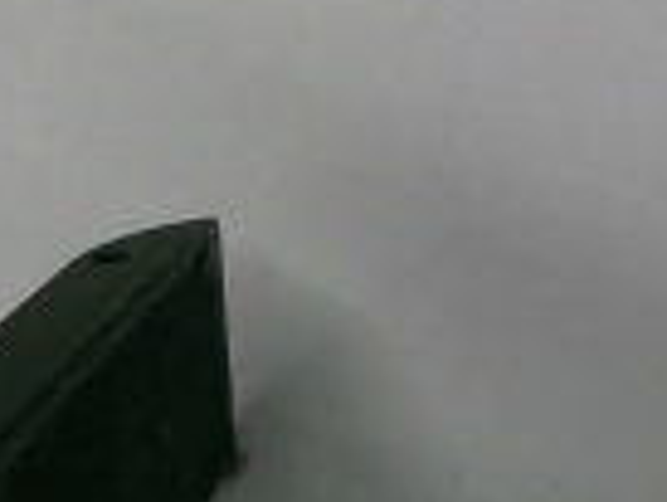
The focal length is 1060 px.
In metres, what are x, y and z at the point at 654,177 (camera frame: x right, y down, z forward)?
(0.035, -0.008, 0.112)

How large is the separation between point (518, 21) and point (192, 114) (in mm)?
39

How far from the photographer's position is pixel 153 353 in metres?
0.078

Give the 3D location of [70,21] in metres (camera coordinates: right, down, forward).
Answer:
(-0.031, -0.028, 0.135)

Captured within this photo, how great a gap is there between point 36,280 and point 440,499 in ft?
0.159

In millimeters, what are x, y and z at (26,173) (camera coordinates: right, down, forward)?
(-33, -9, 126)

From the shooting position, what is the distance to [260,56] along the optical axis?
128 mm

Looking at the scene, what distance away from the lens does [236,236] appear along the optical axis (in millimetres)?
118

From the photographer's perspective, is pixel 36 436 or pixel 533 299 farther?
pixel 533 299

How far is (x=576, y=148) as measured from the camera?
0.116m

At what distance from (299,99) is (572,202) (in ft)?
0.111

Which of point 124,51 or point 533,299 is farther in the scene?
point 124,51

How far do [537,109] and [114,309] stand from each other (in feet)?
0.197

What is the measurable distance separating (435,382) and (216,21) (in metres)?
0.053

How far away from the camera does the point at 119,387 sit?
74mm

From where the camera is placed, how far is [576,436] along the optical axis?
4.01 inches

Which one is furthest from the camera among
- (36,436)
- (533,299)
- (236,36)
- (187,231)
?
(236,36)

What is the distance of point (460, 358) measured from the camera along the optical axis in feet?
0.353

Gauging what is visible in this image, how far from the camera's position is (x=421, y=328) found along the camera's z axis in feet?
0.360

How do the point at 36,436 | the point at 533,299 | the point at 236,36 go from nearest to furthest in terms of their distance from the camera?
the point at 36,436
the point at 533,299
the point at 236,36

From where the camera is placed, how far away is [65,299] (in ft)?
0.256

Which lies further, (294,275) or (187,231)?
(294,275)
